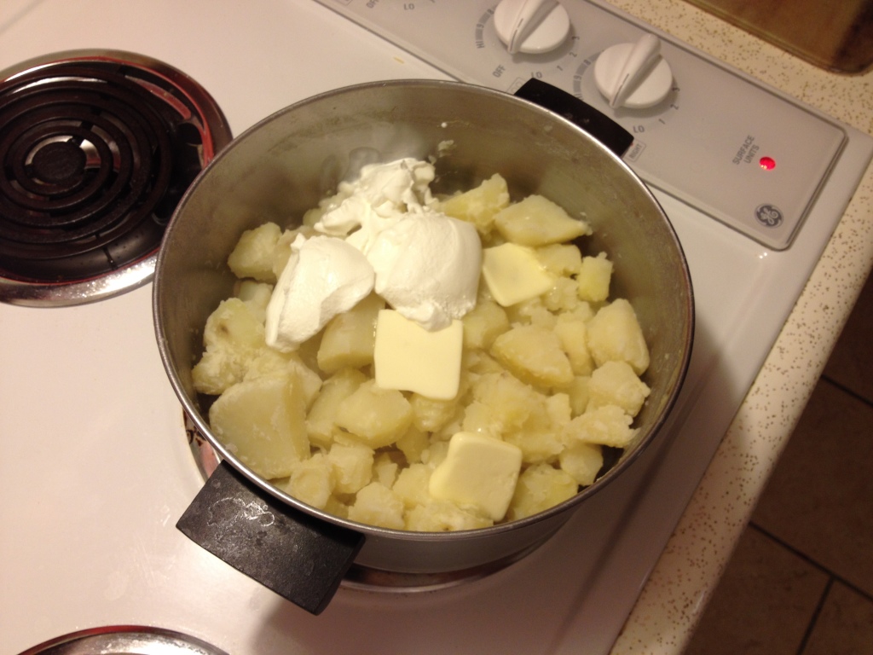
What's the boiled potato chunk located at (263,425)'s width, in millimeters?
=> 45
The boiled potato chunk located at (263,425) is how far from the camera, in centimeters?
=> 38.8
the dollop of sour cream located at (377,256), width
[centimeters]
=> 10.3
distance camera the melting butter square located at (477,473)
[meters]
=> 0.381
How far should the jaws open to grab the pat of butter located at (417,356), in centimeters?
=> 4.2
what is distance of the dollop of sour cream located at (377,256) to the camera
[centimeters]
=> 43.5
